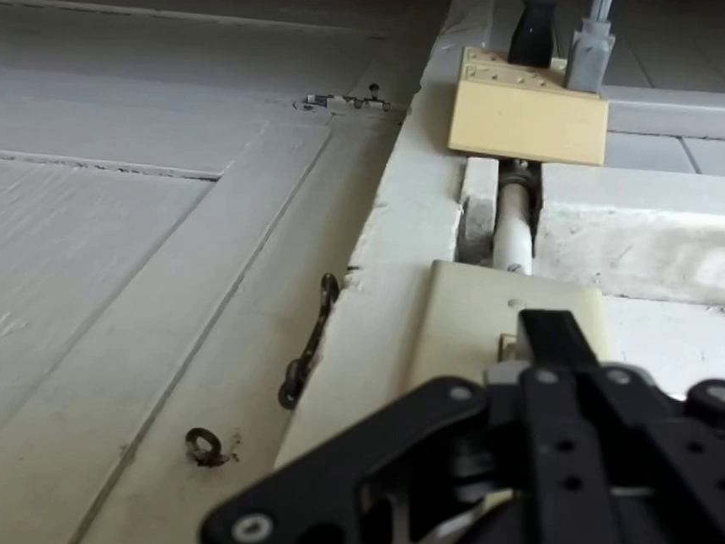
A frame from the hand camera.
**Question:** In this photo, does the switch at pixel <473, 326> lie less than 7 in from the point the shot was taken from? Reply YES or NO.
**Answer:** NO.

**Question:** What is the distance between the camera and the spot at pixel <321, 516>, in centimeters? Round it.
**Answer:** 9 cm.

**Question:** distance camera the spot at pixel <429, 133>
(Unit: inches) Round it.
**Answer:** 15 in.

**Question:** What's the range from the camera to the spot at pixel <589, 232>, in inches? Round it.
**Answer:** 11 in.

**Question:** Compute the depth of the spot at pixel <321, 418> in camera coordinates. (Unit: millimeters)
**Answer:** 190 mm.

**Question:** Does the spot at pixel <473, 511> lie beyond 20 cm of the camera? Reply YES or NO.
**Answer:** NO.

